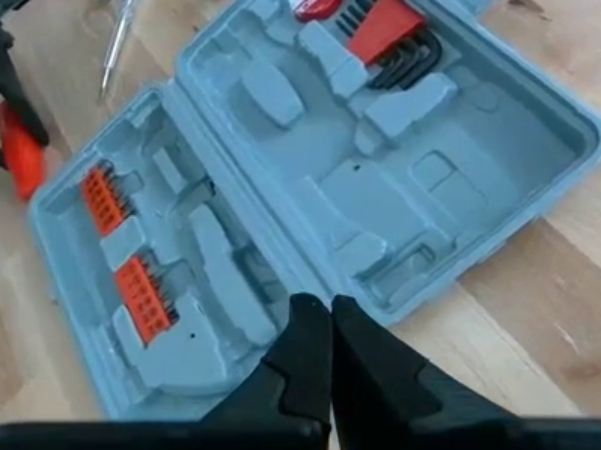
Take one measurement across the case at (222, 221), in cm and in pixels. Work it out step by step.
Physical size ≈ 25.6 cm
Edges: (71, 325), (492, 36)
Apparent size = √((492 - 71)² + (325 - 36)²) = 511 px
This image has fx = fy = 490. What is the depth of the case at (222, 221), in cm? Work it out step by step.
Depth = focal length × physical size / apparent size = 490 × 25.6 / 511 = 24.5 cm
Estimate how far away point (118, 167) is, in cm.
30.0
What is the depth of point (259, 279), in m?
0.24
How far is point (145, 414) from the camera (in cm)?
24.1
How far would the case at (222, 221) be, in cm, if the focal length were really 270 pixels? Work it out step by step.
Depth = focal length × physical size / apparent size = 270 × 25.6 / 511 = 13.5 cm
